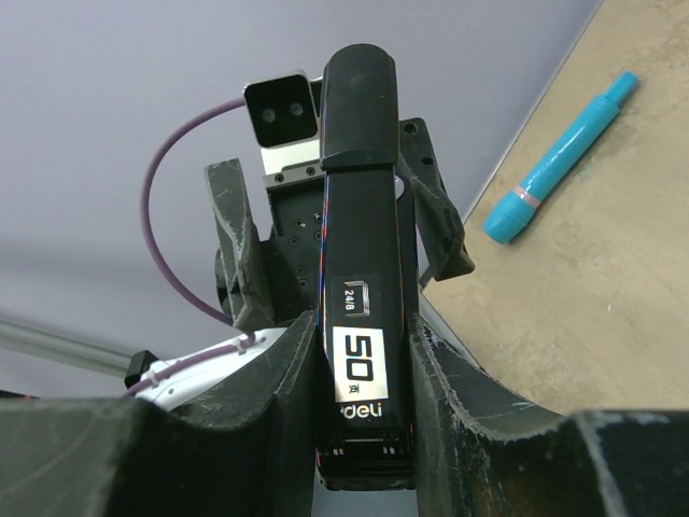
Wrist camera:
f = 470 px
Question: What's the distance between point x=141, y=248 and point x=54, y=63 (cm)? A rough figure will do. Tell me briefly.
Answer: The distance separating point x=141, y=248 and point x=54, y=63 is roughly 24cm.

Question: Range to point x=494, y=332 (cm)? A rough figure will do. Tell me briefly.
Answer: The camera is separated from point x=494, y=332 by 56cm.

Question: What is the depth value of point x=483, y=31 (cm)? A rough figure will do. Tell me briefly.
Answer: From the viewpoint of this photo, point x=483, y=31 is 65cm away.

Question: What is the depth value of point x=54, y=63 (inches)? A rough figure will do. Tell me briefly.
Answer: Relative to the camera, point x=54, y=63 sits at a depth of 22in.

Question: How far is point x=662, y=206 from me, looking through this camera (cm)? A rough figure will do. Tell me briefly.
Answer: Point x=662, y=206 is at a depth of 43cm.

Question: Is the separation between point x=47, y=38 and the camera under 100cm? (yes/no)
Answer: yes

